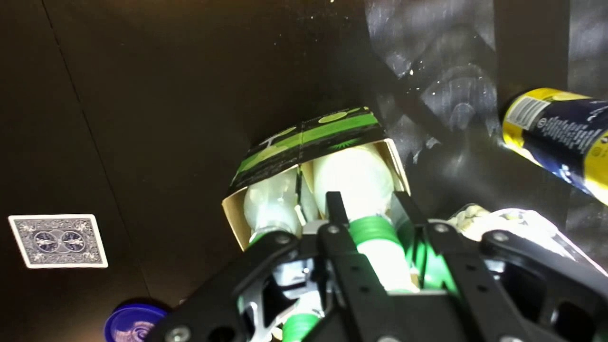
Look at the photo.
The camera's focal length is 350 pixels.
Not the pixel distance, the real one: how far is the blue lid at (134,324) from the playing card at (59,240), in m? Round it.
roughly 0.12 m
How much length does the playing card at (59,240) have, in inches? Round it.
roughly 4 in
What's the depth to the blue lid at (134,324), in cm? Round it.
roughly 40 cm
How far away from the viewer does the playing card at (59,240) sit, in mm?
roughly 365 mm
